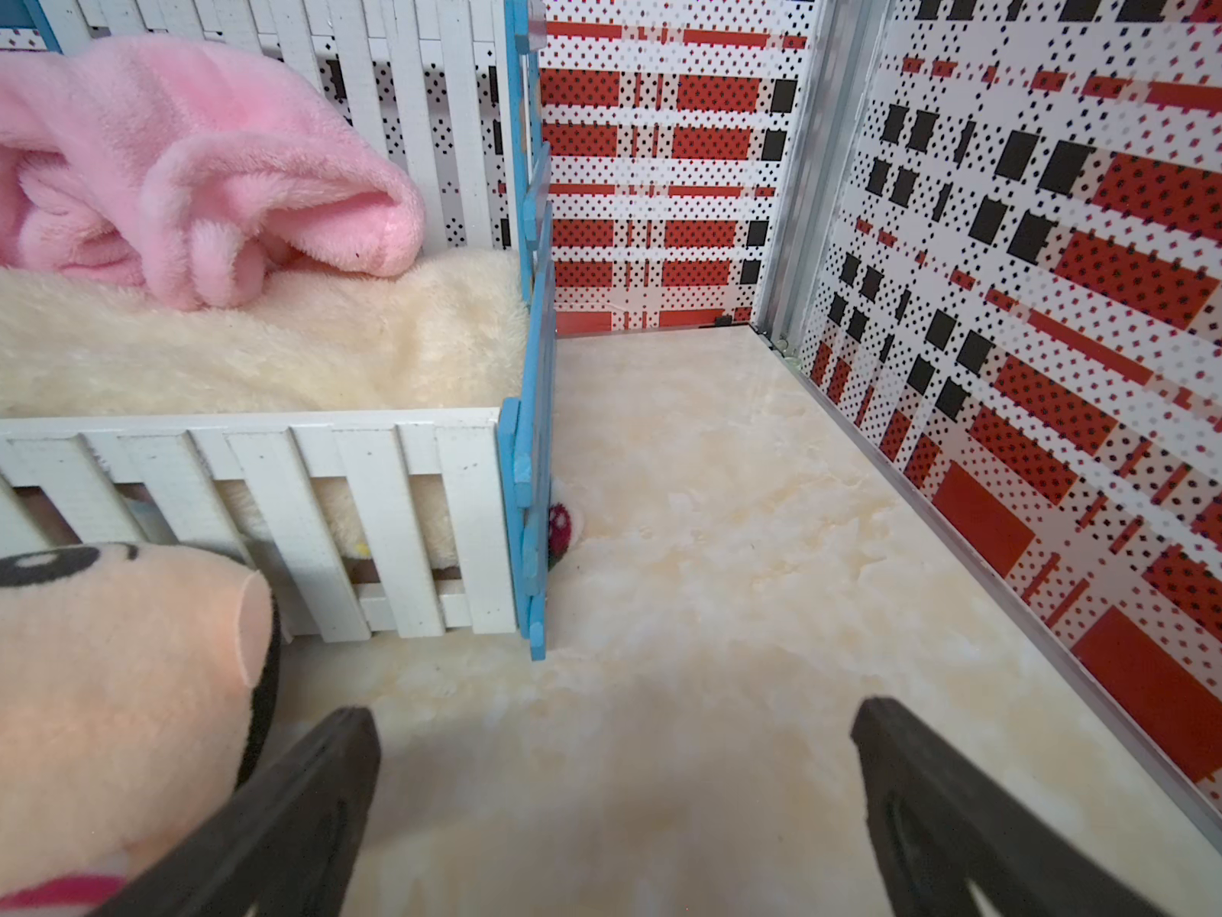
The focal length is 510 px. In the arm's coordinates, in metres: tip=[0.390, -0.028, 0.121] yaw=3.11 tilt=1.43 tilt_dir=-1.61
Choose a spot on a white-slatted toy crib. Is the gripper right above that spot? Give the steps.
White-slatted toy crib: pixel (188, 477)
Going straight down, the gripper lands: below the picture
Error right in the picture ≈ -0.134 m
Error up in the picture ≈ 0.081 m
Picture right, in the arm's axes = (cos(yaw), sin(yaw)) = (cos(3.11), sin(3.11)) = (-1.000, 0.032)
Picture up, in the arm's axes = (-sin(yaw), cos(yaw)) = (-0.032, -1.000)
Move = error right · picture right + error up · picture up = -0.134 · (-1.000, 0.032) + 0.081 · (-0.032, -1.000) = (0.131, -0.085) m
Target = tip + move = (0.390, -0.028) + (0.131, -0.085) = (0.521, -0.113) m
Length of the move = √(0.131² + (-0.085)²) = 0.156 m
Lined up (within 0.02 m)? 0.156 ≥ 0.02, so no
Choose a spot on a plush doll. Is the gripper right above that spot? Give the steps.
Plush doll: pixel (44, 674)
Going straight down, the gripper lands: below the picture
Error right in the picture ≈ -0.131 m
Error up in the picture ≈ 0.021 m
Picture right, in the arm's axes = (cos(yaw), sin(yaw)) = (cos(3.11), sin(3.11)) = (-1.000, 0.032)
Picture up, in the arm's axes = (-sin(yaw), cos(yaw)) = (-0.032, -1.000)
Move = error right · picture right + error up · picture up = -0.131 · (-1.000, 0.032) + 0.021 · (-0.032, -1.000) = (0.130, -0.025) m
Target = tip + move = (0.390, -0.028) + (0.130, -0.025) = (0.520, -0.053) m
Length of the move = √(0.130² + (-0.025)²) = 0.132 m
Lined up (within 0.02 m)? 0.132 ≥ 0.02, so no
